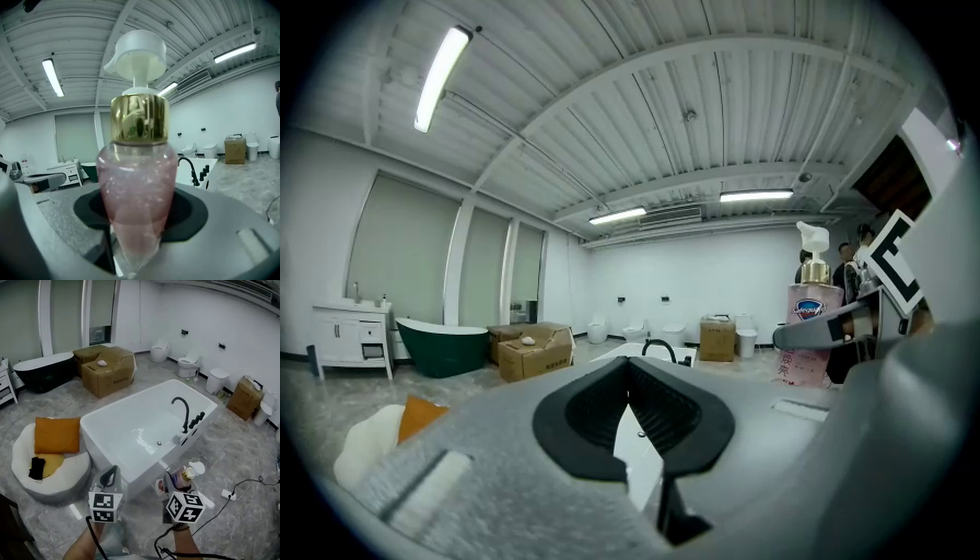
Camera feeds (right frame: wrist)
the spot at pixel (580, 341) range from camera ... 4.0 m
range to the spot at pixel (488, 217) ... 2.4 m
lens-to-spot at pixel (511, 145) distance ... 1.3 m
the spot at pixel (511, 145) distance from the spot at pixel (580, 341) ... 4.1 m
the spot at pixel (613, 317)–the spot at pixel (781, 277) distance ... 4.1 m
